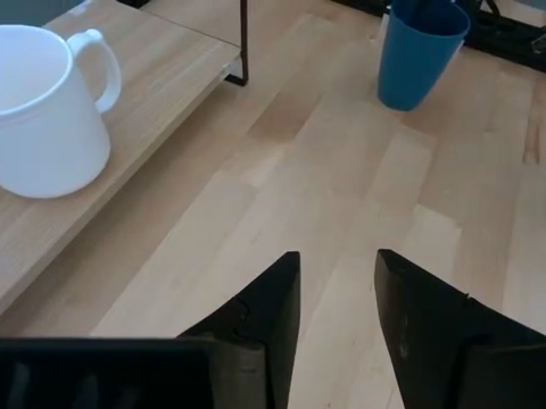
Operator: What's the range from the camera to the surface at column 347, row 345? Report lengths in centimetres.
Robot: approx. 27.9cm
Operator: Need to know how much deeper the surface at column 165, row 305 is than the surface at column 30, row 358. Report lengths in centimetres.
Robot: approx. 25.4cm
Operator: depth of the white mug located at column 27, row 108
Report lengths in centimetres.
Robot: approx. 21.8cm
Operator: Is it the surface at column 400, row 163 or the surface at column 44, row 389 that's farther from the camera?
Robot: the surface at column 400, row 163
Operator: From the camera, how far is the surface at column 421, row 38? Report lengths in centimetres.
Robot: approx. 34.0cm
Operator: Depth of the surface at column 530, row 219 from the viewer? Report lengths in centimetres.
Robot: approx. 35.5cm
